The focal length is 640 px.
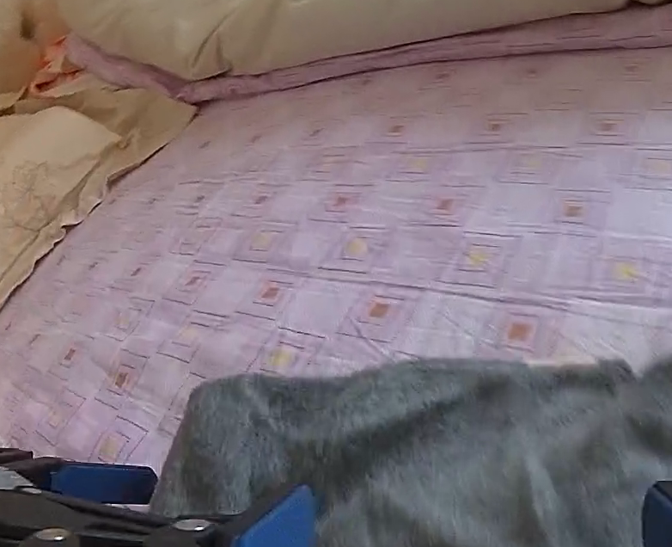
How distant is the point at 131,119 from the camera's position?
2.397 ft

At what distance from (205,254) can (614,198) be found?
0.929 feet

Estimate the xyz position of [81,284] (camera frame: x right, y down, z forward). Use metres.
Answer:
(-0.227, 0.004, 0.537)

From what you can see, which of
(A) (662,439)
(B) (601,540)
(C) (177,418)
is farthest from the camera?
(C) (177,418)

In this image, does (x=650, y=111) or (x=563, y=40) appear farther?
(x=563, y=40)

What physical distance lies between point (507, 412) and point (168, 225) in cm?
37.1

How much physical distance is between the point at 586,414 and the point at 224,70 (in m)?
0.58

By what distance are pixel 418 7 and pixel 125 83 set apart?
406 millimetres

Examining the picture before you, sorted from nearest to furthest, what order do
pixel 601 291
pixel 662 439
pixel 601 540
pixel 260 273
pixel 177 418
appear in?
pixel 601 540 < pixel 662 439 < pixel 601 291 < pixel 177 418 < pixel 260 273

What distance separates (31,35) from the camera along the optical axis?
96.7 centimetres

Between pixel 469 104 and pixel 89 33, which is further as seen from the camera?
pixel 89 33

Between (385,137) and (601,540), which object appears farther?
(385,137)

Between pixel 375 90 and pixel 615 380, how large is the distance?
1.250 feet

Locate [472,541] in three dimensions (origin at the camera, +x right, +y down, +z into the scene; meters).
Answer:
(0.044, 0.090, 0.199)

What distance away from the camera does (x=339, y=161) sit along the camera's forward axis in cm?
47.4

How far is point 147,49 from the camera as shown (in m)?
0.71

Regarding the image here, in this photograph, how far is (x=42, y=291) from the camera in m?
0.57

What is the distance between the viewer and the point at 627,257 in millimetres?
281

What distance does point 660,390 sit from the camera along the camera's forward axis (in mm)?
217

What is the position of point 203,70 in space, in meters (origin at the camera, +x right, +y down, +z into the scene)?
(-0.156, -0.226, 0.688)

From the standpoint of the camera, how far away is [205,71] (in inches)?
27.01

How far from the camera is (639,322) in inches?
9.88

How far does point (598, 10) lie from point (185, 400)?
408 mm
